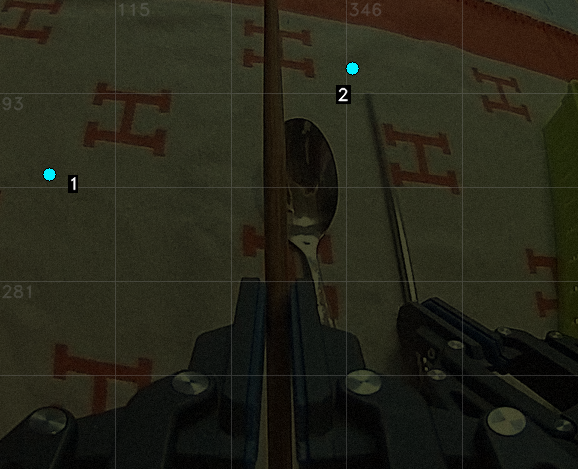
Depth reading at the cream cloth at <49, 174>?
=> 0.219 m.
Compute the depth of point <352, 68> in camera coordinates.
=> 0.291 m.
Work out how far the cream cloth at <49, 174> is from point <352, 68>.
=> 0.199 m.
